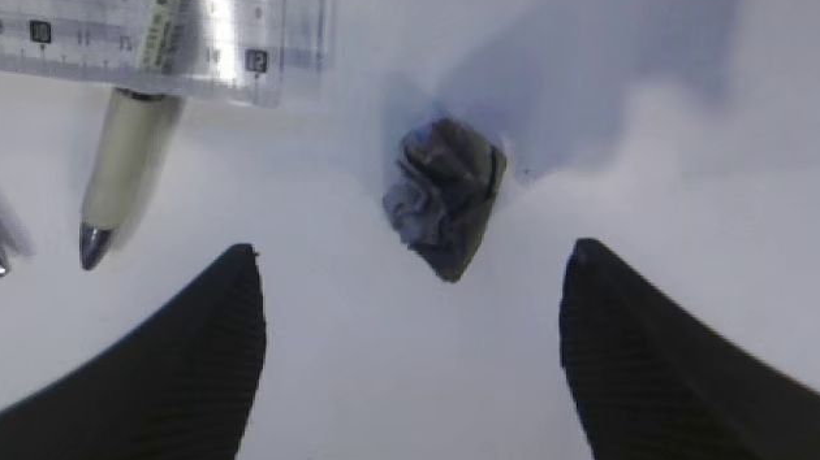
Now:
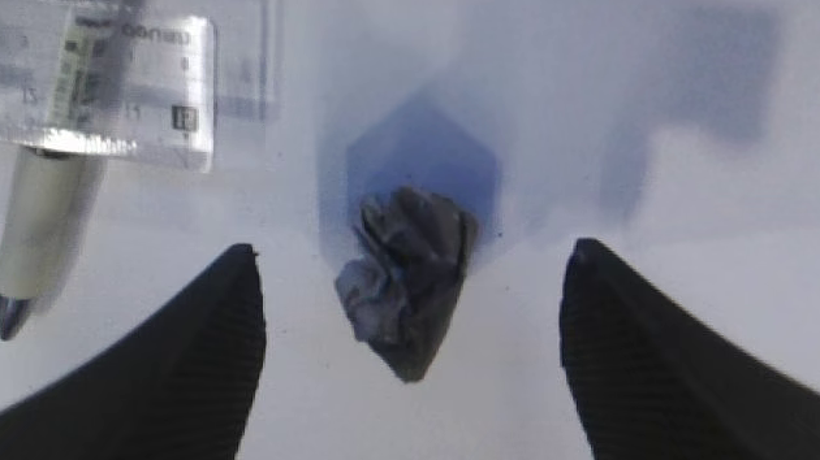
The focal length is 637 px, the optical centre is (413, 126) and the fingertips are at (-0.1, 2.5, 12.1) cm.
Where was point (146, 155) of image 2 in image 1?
[221, 95]
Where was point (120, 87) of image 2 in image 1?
[202, 35]
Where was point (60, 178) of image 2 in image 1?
[145, 117]
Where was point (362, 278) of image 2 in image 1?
[406, 197]
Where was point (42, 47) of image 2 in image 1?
[138, 1]
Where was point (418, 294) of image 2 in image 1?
[455, 208]
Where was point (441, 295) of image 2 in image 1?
[476, 208]
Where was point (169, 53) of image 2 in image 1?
[246, 4]
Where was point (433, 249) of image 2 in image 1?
[468, 170]
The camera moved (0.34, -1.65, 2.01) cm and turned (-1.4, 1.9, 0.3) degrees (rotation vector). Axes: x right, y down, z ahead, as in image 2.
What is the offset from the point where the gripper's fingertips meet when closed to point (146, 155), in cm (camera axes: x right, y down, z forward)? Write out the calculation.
In image 1: (221, 95)
Lens distortion: small
Corrected for the turn = (221, 95) rotated by (1.4, -1.9, -0.3) degrees = (197, 80)
Shift in y = 80 − 155 = -75 px
Pixels from centre = 80 − 126 = -46 px
Depth = (focal length × move down − pixels from centre × move ahead) / shift = (637 × (-1.65) − (-46) × 2.01) / (-75) = (-1051.05 − (-92.46)) / (-75) = -958.59 / (-75) = 12.8 cm
Right of the camera = (x − centre x) × depth / focal length = (146 − 413) × 12.8 / 637 = -5.4 cm
Down from the camera = (y − centre y) × depth / focal length = (155 − 126) × 12.8 / 637 = 0.6 cm
From the fingertips = (right, down, depth) − fingertips = (-5.4, 0.6, 12.8) − (-0.1, 2.5, 12.1) = (-5.3, -1.9, 0.7) cm
Between the fingers? no
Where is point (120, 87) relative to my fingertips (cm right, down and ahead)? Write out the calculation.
In image 1: (202, 35)
Lens distortion: small
Corrected for the turn = (202, 35) rotated by (1.4, -1.9, -0.3) degrees = (177, 19)
Shift in y = 19 − 87 = -68 px
Pixels from centre = 19 − 126 = -107 px
Depth = (focal length × move down − pixels from centre × move ahead) / shift = (637 × (-1.65) − (-107) × 2.01) / (-68) = (-1051.05 − (-215.07)) / (-68) = -835.98 / (-68) = 12.3 cm
Right of the camera = (x − centre x) × depth / focal length = (120 − 413) × 12.3 / 637 = -5.7 cm
Down from the camera = (y − centre y) × depth / focal length = (87 − 126) × 12.3 / 637 = -0.8 cm
From the fingertips = (right, down, depth) − fingertips = (-5.7, -0.8, 12.3) − (-0.1, 2.5, 12.1) = (-5.6, -3.3, 0.2) cm
Between the fingers? no
